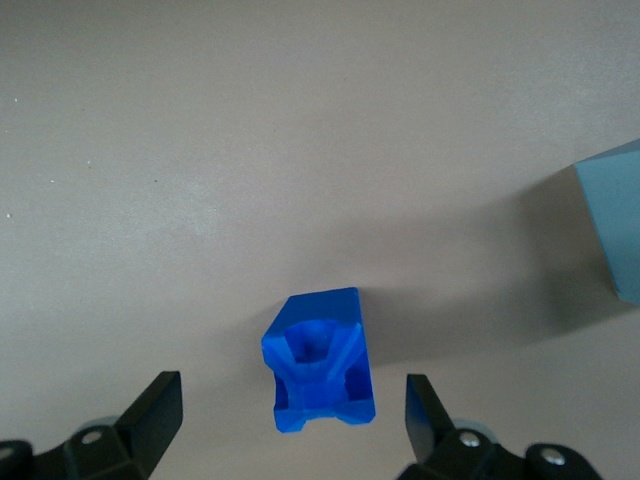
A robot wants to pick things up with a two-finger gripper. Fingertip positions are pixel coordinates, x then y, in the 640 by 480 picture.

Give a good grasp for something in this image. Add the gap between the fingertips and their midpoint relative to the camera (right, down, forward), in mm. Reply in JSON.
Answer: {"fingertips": [[255, 366], [389, 348]], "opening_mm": 66, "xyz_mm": [-1, 57, 189]}

